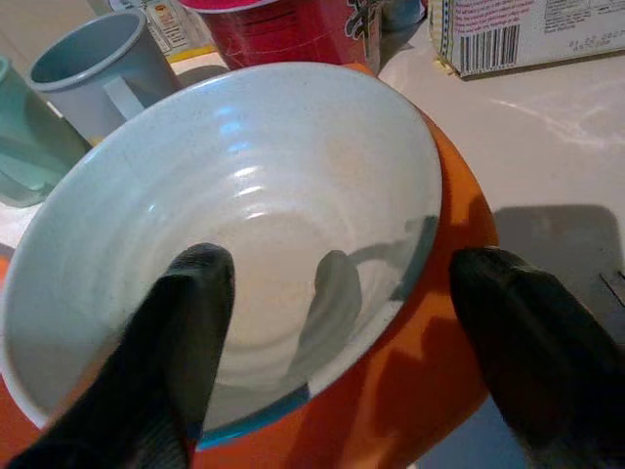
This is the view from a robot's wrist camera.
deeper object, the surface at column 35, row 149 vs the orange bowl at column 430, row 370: The surface at column 35, row 149.
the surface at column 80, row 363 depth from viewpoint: 133mm.
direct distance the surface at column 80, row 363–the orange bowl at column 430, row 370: 114mm.
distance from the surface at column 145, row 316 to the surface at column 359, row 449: 57mm.
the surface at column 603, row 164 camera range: 180mm.
